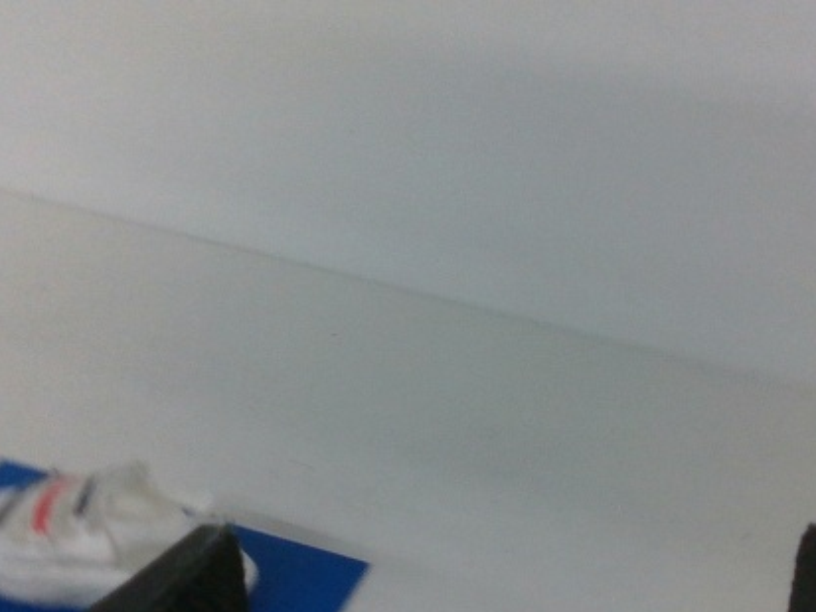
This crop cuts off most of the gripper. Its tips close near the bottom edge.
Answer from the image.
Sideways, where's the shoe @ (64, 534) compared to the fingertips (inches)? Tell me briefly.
Probably 6.5 inches to the left.
